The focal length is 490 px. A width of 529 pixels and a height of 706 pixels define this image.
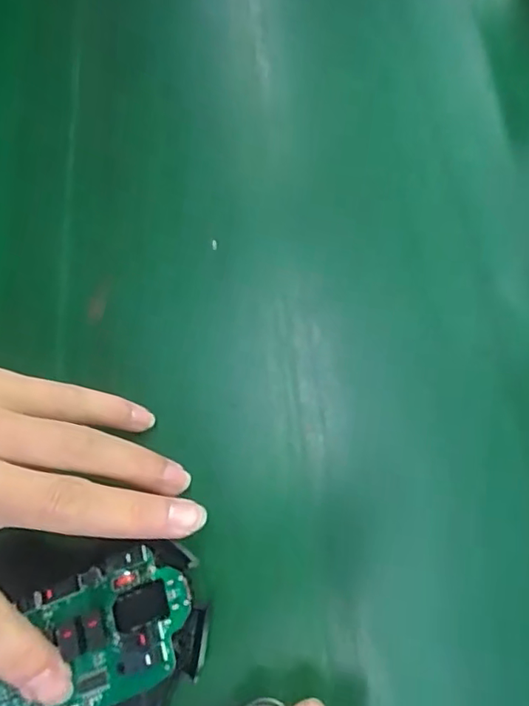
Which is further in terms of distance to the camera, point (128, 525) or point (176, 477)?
point (176, 477)

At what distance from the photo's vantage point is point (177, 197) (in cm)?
76.7

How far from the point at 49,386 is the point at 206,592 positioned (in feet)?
1.22

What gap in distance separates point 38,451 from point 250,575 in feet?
1.25

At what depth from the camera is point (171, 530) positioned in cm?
19.3

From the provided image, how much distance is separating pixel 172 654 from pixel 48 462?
83mm

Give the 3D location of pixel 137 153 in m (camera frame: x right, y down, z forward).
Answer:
(-0.186, -0.297, 0.732)

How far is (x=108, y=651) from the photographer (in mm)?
198

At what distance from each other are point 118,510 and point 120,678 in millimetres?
62

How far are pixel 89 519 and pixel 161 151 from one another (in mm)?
656

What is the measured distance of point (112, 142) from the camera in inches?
28.69

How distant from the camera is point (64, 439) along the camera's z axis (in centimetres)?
18.6

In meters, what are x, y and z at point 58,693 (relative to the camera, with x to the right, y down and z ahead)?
(-0.070, 0.117, 0.191)

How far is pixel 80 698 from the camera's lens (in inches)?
7.62

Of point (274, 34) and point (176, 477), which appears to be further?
point (274, 34)

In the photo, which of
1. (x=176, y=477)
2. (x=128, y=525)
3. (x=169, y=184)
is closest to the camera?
(x=128, y=525)

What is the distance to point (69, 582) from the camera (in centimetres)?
20.3

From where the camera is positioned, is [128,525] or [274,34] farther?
[274,34]

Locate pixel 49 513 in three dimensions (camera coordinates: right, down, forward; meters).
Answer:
(-0.070, 0.052, 0.176)

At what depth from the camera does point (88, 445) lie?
188mm

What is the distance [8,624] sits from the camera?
0.18 metres

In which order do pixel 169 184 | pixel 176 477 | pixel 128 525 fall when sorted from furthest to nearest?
pixel 169 184, pixel 176 477, pixel 128 525
